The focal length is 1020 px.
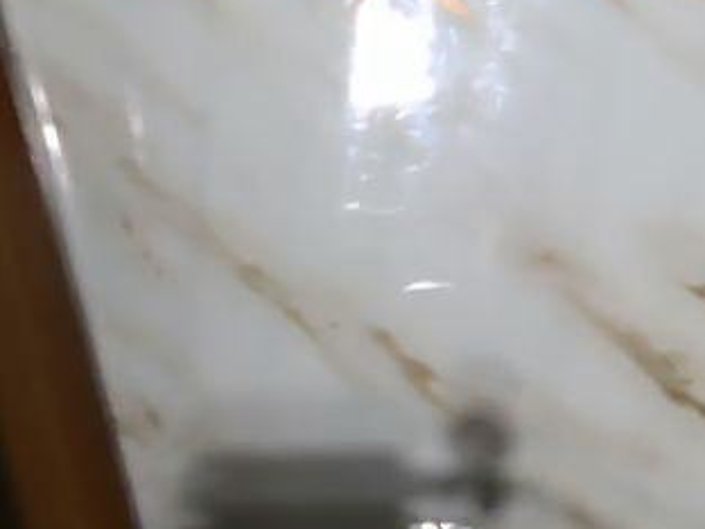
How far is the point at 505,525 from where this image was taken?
498 millimetres

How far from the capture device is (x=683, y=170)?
1.618 feet

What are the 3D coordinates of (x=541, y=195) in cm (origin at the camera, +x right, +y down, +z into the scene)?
(8.8, -3.2, 49.2)

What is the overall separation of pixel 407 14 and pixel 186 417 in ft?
0.716

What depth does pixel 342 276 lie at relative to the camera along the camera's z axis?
19.30 inches

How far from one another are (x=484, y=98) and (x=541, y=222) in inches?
2.52

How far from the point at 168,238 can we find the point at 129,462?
0.367ft

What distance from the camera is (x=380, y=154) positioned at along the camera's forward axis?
48.9 centimetres

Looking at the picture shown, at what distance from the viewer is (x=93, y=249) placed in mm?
486

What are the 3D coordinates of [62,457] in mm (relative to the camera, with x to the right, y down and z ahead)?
(-137, 91, 470)

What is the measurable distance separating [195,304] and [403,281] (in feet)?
0.330

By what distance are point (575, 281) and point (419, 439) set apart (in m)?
0.105

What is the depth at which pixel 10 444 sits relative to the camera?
1.546 feet

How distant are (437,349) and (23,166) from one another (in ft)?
0.702

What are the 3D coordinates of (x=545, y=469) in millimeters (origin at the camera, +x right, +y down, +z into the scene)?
(92, 98, 497)

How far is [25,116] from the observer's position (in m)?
0.481

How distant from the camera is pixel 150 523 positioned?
19.43 inches

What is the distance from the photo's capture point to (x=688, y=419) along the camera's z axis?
1.633 ft

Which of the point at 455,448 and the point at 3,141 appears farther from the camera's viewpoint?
the point at 455,448
